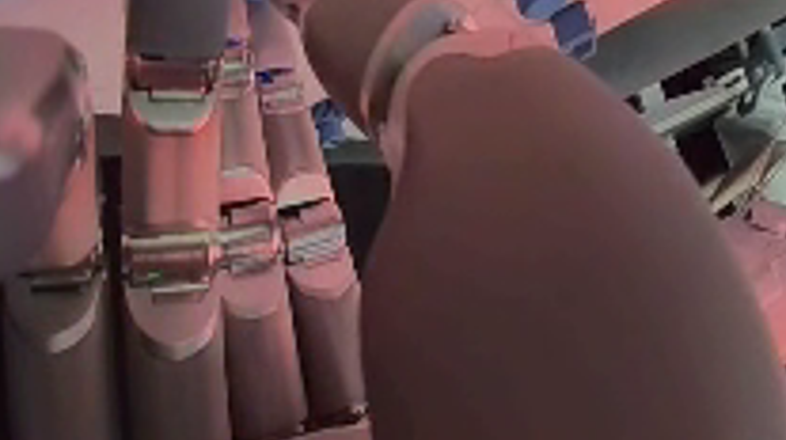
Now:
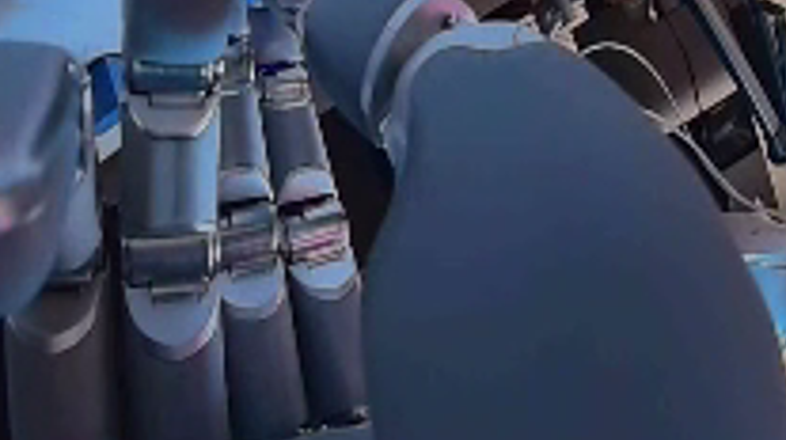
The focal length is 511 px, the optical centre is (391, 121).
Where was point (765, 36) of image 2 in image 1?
out of view
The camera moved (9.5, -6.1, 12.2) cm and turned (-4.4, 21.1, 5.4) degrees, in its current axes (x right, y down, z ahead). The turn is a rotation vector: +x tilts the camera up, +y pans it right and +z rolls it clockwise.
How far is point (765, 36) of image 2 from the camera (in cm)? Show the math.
Same point in image 1: out of view, so can't triangulate
Depth by eye: about 58.0 cm
